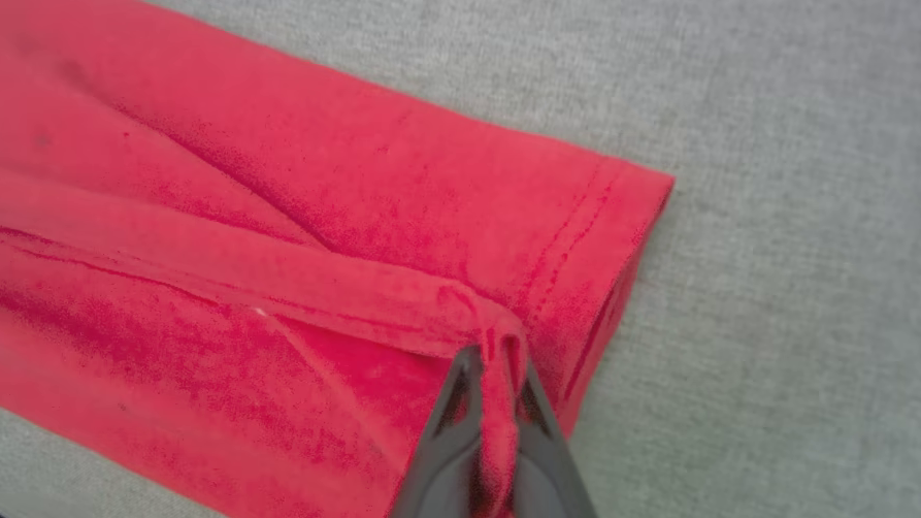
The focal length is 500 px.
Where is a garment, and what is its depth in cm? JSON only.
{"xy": [191, 264], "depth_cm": 14.3}
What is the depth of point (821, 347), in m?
0.125
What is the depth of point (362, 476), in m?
0.138
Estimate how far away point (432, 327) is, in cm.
12.9
